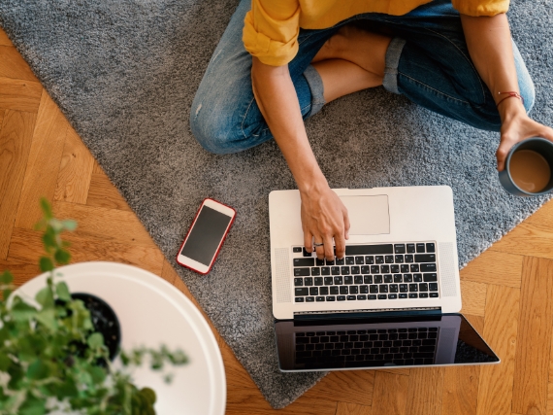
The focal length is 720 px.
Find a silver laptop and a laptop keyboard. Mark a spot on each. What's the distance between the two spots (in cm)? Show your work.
Silver laptop: pixel (372, 286), depth ≈ 134.3 cm
Laptop keyboard: pixel (368, 273), depth ≈ 134.5 cm
Gap in the image plane ≈ 2.5 cm
Depth gap = 134.5 - 134.3 = 0.2 cm
Total distance = √(gap in the image plane² + depth gap²) = √(2.5² + 0.2²) = 2.5 cm
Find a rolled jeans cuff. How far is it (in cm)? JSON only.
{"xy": [393, 64], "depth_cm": 136.9}
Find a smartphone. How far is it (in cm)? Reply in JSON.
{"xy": [206, 236], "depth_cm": 143.1}
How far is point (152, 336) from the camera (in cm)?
109.0
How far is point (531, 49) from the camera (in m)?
1.491
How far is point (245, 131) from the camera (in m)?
1.364
